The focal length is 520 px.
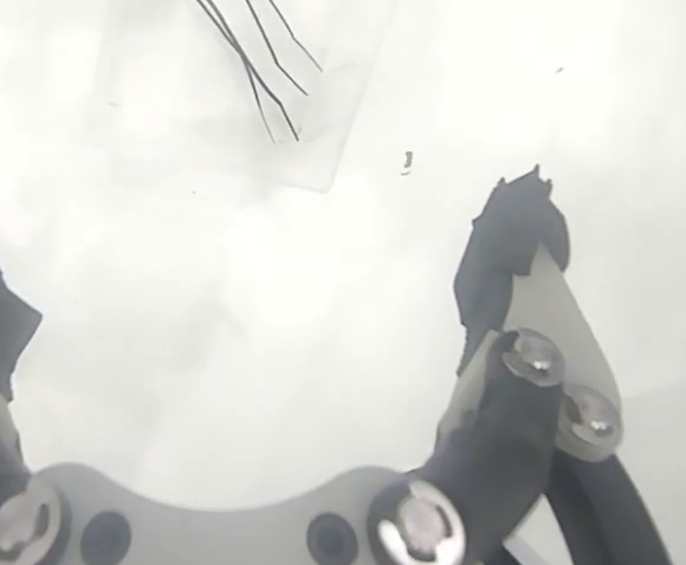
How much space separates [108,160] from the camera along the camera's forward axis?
205mm

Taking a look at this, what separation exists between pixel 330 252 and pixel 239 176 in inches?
2.47

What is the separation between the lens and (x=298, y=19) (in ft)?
0.65

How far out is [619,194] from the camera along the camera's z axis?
11.88 inches

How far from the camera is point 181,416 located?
0.30 meters

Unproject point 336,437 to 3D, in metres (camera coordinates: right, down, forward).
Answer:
(-0.009, 0.086, 0.340)

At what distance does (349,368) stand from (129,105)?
0.612 feet

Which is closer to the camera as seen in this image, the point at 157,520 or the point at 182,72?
the point at 157,520

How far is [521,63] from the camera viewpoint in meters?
0.24

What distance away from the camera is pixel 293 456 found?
0.34 metres

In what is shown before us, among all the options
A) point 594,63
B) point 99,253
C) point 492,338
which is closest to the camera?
point 492,338

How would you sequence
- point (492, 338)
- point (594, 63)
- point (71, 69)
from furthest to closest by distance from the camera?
point (594, 63) → point (71, 69) → point (492, 338)

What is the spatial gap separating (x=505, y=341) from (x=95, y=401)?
0.24 meters

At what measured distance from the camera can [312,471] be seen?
35.0 centimetres

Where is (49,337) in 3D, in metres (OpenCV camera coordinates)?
(-0.144, 0.028, 0.244)

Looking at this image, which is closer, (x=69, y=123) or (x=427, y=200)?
(x=69, y=123)

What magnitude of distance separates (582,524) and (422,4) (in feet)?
0.62

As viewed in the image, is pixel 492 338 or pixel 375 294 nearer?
pixel 492 338

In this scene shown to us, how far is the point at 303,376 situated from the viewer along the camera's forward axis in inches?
12.06

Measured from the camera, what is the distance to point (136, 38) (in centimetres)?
18.2

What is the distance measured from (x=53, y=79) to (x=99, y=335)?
0.421 feet

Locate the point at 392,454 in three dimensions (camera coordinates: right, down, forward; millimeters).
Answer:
(23, 98, 362)

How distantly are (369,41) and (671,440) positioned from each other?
0.35 m
